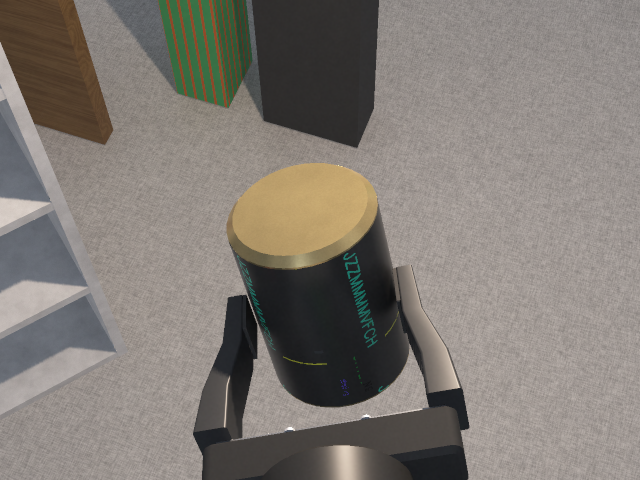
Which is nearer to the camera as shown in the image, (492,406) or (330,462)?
(330,462)

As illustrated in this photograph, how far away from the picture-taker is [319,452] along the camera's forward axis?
1.403 ft

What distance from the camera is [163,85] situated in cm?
208.8

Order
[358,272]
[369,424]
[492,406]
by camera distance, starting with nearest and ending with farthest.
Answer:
[369,424] < [358,272] < [492,406]

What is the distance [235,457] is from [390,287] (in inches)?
4.78

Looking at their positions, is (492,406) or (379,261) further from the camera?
(492,406)

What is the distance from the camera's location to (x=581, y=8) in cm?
217.2

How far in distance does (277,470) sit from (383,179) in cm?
155.8

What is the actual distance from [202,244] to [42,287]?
387mm

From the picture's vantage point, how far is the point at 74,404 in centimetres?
175.8

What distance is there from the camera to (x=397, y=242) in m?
1.903

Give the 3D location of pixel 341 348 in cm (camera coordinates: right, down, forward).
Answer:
(1.0, 5.3, 52.2)

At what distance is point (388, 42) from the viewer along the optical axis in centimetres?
213.4

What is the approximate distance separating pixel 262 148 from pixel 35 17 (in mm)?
485

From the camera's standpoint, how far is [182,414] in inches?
68.77

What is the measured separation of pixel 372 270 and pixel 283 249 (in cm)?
4.6

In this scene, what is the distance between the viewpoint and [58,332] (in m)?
1.805

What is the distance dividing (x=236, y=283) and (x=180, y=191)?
0.725 feet

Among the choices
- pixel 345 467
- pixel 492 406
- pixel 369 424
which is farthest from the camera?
pixel 492 406

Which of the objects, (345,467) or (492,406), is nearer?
(345,467)

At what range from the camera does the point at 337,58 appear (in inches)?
70.84

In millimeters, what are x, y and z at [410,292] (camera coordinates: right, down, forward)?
(43, 25, 513)

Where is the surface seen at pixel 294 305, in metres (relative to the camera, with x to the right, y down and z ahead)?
(-0.012, 0.031, 0.502)
